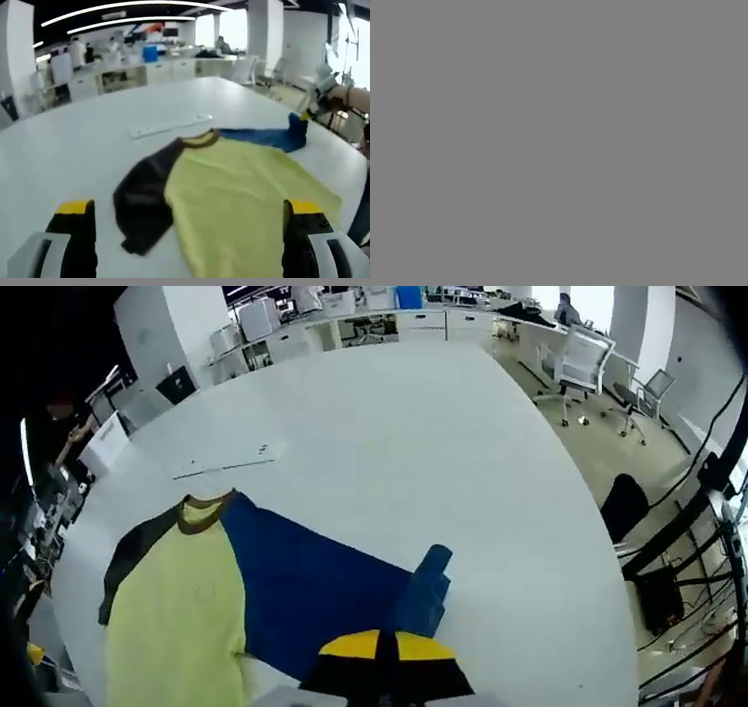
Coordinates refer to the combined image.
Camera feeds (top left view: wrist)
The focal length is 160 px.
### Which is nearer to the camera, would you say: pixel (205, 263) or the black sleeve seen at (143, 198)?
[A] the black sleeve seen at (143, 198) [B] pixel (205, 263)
B

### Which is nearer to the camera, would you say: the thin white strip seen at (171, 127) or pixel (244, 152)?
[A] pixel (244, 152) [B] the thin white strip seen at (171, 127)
A

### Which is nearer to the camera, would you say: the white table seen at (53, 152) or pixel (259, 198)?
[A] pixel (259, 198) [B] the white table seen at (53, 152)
A

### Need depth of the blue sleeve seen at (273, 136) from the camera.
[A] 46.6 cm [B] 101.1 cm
A

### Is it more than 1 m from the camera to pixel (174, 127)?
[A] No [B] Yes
A

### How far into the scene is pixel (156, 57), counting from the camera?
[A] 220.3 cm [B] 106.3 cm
A

